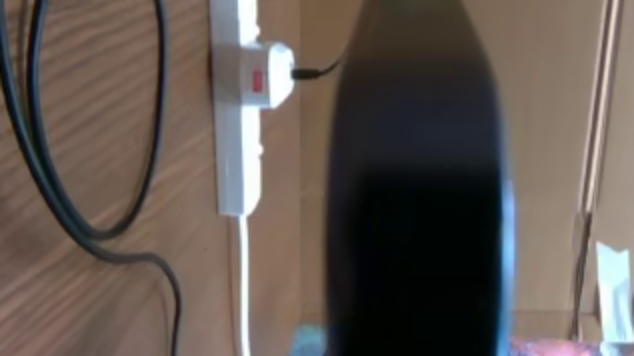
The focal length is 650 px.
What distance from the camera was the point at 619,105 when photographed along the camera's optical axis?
0.893m

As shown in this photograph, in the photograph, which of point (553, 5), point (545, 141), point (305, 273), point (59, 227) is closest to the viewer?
point (59, 227)

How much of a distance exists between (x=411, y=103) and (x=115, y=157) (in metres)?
0.341

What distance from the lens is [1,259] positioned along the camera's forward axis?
0.285 meters

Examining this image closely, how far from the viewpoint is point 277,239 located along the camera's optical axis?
0.811 m

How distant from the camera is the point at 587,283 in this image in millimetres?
995

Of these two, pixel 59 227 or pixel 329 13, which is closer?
pixel 59 227

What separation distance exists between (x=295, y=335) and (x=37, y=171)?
0.711 m

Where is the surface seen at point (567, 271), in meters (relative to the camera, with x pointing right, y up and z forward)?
(0.393, -0.147, 0.992)

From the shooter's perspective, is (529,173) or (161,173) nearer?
(161,173)

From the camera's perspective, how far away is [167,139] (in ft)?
1.484

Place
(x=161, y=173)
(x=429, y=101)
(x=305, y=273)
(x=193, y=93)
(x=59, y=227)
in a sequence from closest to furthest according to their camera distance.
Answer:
(x=429, y=101)
(x=59, y=227)
(x=161, y=173)
(x=193, y=93)
(x=305, y=273)

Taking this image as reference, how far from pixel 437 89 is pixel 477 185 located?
0.012m

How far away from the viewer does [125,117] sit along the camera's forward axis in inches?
15.25

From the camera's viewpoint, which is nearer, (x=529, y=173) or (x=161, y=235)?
(x=161, y=235)

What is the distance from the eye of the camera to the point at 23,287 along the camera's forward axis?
303 mm

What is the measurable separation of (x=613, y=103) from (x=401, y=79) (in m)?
0.936

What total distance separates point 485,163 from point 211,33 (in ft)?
1.616

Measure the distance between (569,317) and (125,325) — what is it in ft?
2.656

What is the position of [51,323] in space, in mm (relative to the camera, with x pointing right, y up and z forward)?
(-121, -66, 327)

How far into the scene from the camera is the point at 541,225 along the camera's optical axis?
0.973 m

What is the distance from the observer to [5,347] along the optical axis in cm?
29.4

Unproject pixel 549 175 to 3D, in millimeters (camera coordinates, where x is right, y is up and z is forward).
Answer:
(349, 4, 944)
